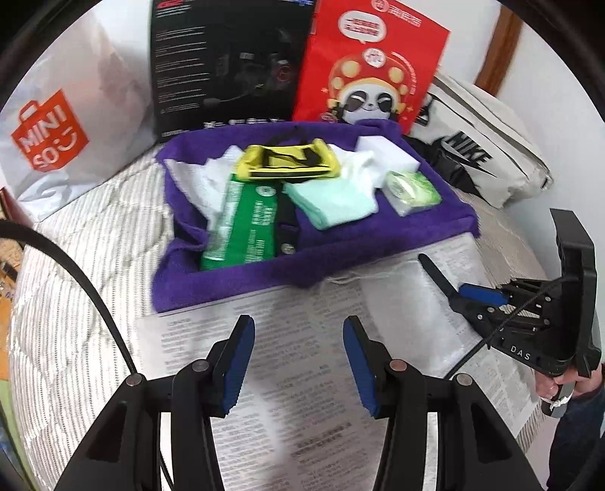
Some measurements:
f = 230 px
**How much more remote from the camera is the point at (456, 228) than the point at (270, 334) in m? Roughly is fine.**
It's 0.06 m farther away.

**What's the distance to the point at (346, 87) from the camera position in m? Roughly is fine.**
Roughly 0.27 m from the viewpoint.

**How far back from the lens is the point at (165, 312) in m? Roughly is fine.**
0.15 m.

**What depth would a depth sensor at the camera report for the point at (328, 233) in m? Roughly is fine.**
It's about 0.21 m away.

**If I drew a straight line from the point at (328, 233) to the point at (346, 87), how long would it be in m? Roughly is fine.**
Roughly 0.24 m in a straight line.

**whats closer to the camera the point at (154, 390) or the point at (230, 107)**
The point at (154, 390) sits closer.

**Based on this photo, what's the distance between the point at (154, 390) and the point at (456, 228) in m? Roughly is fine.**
It comes to 0.30 m.

